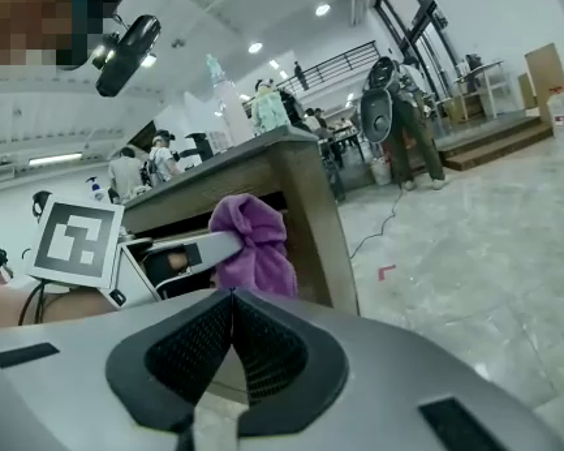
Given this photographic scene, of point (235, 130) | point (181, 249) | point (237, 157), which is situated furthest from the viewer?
point (235, 130)

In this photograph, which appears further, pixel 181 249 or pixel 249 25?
pixel 249 25

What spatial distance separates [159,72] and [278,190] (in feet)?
11.795

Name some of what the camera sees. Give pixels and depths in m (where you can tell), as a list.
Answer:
- cloth (254, 244): 0.214 m
- cabinet (315, 210)

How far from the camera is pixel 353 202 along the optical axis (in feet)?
7.397

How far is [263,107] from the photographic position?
20.25 inches

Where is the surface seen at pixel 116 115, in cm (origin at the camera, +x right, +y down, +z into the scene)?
(-319.5, -212.7, 259.9)

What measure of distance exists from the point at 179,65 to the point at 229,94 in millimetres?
3415

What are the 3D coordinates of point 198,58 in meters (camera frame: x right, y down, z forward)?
(-1.220, -2.697, 2.278)

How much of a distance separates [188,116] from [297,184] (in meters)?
3.575

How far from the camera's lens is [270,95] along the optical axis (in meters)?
0.493

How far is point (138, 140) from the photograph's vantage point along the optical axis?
12.112 ft

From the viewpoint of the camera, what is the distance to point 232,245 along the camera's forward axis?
196 millimetres

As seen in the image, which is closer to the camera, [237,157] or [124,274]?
[124,274]

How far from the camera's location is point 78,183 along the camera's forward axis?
3.062 meters

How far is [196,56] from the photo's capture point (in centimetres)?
220.9

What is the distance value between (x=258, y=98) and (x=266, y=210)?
47.4cm

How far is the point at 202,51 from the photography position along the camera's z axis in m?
2.159
